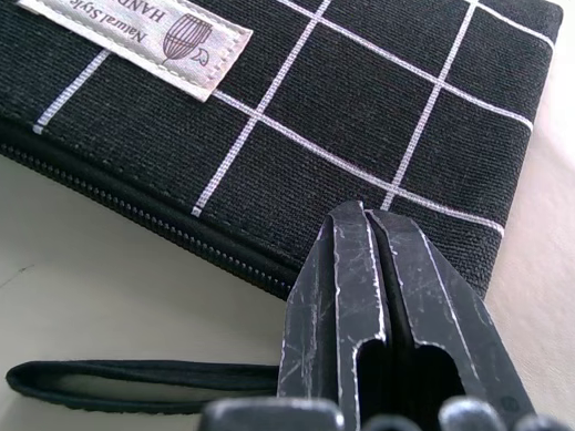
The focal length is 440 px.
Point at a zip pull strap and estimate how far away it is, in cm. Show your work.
Pixel: (152, 387)
Edge pixels: (141, 360), (141, 412)
Apparent size = 412 - 360 = 52 px
True size: about 1.1 cm
Distance from the camera = focal length * true size / apparent size = 440 * 1.1 / 52 = 9.3 cm
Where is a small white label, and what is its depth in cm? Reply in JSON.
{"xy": [186, 45], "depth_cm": 11.3}
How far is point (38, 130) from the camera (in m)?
0.094
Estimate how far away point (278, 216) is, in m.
0.097
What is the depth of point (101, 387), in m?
0.091
